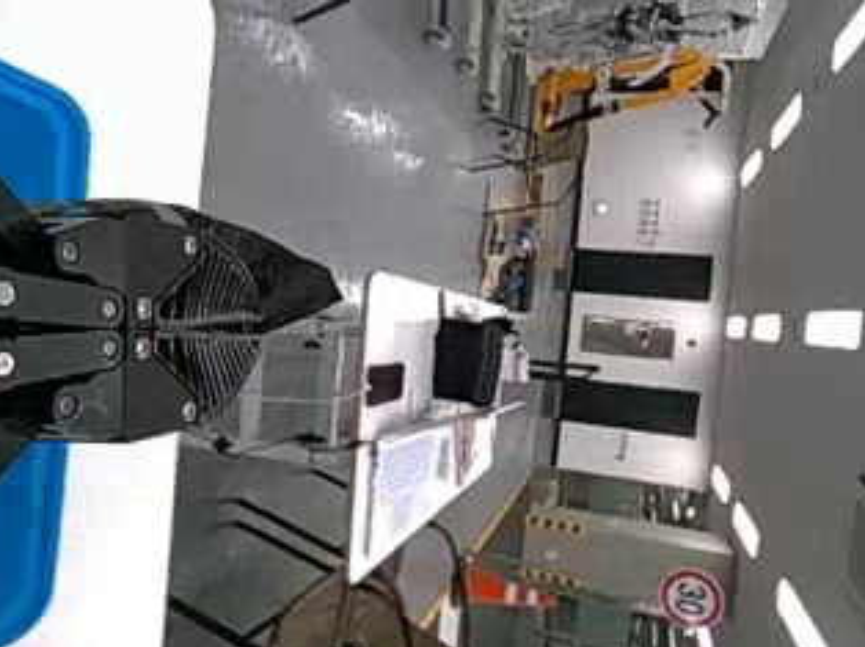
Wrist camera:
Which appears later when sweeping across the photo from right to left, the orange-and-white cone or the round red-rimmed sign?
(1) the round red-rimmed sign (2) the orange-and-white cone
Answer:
(2)
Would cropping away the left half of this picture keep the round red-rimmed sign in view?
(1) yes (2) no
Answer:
(1)
